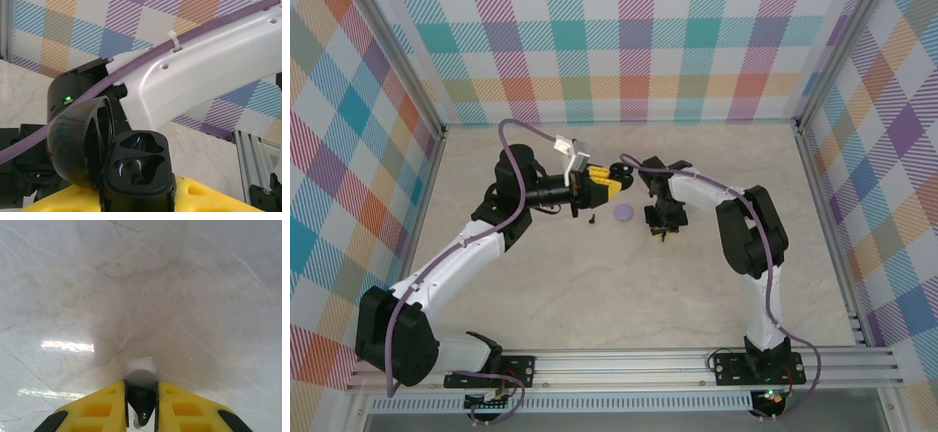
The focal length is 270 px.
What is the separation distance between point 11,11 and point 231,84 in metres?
0.729

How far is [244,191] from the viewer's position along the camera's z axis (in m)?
0.586

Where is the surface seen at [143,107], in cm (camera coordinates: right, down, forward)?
(0.2, 0.1, 20.3)

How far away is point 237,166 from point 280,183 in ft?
0.693

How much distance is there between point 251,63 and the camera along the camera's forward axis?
21.7 cm

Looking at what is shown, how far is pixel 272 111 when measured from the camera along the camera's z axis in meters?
0.739

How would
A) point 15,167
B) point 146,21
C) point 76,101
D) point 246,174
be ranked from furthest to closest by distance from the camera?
point 146,21 > point 246,174 > point 15,167 > point 76,101

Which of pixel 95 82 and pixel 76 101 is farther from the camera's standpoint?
pixel 95 82

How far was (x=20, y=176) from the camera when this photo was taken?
224mm

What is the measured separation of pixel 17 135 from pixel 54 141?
0.597 ft

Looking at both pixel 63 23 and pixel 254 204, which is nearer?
pixel 254 204

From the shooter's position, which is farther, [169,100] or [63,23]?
[63,23]

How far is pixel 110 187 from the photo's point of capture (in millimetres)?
72

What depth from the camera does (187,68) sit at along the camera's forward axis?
20.4 centimetres

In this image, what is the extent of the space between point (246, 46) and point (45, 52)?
70.6cm

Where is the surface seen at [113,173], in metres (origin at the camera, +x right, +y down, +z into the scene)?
(-0.008, 0.019, 0.077)

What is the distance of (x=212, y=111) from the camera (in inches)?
30.57

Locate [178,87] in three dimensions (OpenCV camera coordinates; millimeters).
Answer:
(29, -14, 210)

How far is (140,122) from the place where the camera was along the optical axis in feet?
0.689

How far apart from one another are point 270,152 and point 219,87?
60.4 centimetres

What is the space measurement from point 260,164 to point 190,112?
8.99 inches

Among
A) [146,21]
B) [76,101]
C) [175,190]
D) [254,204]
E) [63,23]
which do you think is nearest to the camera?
[175,190]

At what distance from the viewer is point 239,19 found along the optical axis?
217mm
